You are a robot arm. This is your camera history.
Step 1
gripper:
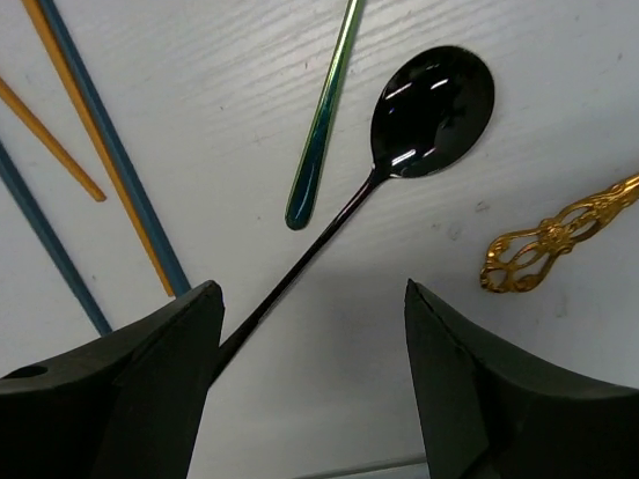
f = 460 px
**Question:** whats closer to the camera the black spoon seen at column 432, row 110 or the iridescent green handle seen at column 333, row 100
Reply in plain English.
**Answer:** From the camera's viewpoint, the closer of the black spoon seen at column 432, row 110 and the iridescent green handle seen at column 333, row 100 is the black spoon.

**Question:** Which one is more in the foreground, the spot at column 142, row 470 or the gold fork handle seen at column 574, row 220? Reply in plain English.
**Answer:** Between the spot at column 142, row 470 and the gold fork handle seen at column 574, row 220, the lens is nearest to the spot at column 142, row 470.

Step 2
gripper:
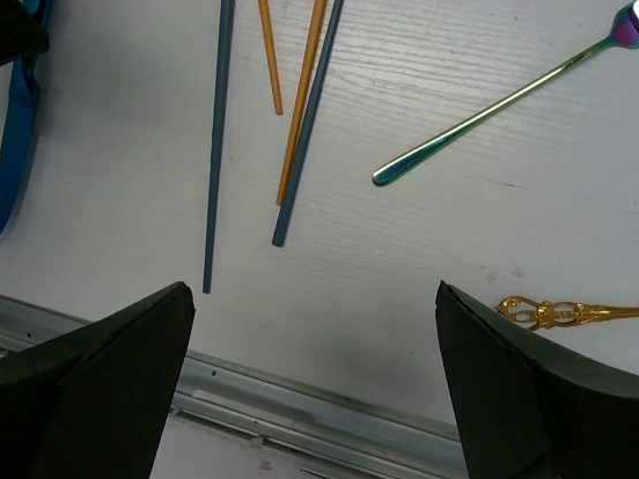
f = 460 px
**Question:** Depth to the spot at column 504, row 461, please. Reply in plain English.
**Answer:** The spot at column 504, row 461 appears at a camera distance of 9 centimetres.

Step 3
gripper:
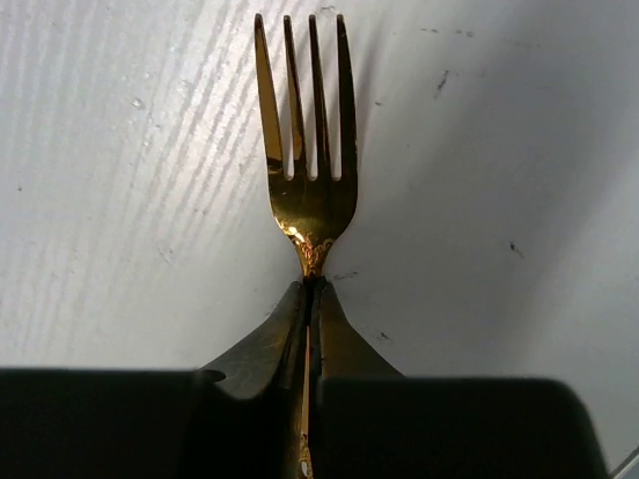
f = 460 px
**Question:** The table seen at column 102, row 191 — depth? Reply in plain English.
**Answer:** In camera coordinates, the table seen at column 102, row 191 has a depth of 14 centimetres.

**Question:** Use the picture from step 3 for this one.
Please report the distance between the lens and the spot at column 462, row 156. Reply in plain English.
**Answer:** The z-distance from the camera to the spot at column 462, row 156 is 13 centimetres.

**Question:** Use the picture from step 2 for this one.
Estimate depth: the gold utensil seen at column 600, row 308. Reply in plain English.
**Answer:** The depth of the gold utensil seen at column 600, row 308 is 26 centimetres.

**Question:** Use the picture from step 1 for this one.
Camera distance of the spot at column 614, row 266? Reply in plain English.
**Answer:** From the lens, the spot at column 614, row 266 is about 18 centimetres away.

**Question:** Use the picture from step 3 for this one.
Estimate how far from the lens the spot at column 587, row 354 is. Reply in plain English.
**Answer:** From the look of it, the spot at column 587, row 354 is 15 centimetres from the camera.

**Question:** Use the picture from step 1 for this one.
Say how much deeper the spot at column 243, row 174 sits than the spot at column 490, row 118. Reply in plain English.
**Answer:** The camera's distance to the spot at column 243, row 174 is greater than its distance to the spot at column 490, row 118 by 3 centimetres.

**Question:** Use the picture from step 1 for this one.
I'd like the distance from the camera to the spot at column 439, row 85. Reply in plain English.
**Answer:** Measured from the camera, the spot at column 439, row 85 is 16 centimetres away.

